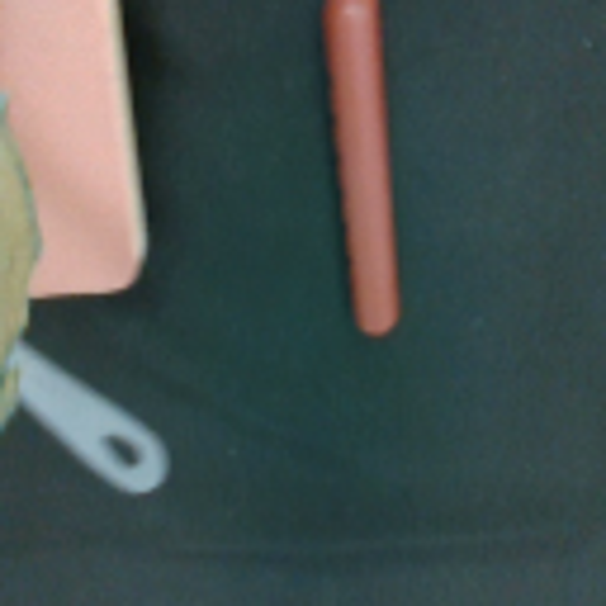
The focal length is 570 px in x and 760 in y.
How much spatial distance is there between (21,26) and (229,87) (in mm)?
76

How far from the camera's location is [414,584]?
0.33 metres

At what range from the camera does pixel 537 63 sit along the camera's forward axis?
230 mm

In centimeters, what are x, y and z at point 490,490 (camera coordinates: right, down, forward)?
(9.8, 7.1, 30.2)

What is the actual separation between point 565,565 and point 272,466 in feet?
0.56

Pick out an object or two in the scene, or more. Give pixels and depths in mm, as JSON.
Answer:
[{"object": "dark tabletop", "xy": [475, 452], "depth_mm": 294}]

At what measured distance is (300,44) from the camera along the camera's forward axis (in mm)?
226

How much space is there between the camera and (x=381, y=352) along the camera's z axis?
0.898 ft

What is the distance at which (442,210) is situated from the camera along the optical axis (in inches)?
9.86

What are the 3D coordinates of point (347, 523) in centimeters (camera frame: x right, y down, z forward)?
(2.4, 8.6, 30.9)

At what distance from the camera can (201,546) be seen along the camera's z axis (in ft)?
1.03

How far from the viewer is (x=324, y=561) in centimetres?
31.8

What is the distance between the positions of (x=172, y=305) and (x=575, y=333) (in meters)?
0.19

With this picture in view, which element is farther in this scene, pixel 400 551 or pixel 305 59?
pixel 400 551

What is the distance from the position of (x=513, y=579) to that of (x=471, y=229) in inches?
6.42

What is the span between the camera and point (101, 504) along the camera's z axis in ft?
0.99
